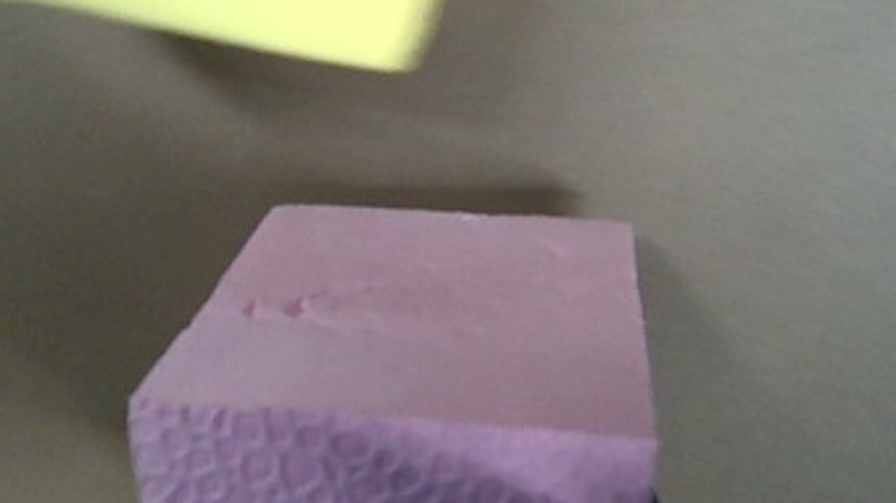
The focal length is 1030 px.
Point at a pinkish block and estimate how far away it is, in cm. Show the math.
Pixel: (396, 433)
Endpoints: (140, 491), (652, 491)
Size in pixels = 652 − 140 = 512 px
Physical size ≈ 5.9 cm
Distance = focal length × physical size / size in pixels = 1030 × 5.9 / 512 = 11.9 cm
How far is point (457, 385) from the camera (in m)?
0.120
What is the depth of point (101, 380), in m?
0.195
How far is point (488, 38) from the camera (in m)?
0.178
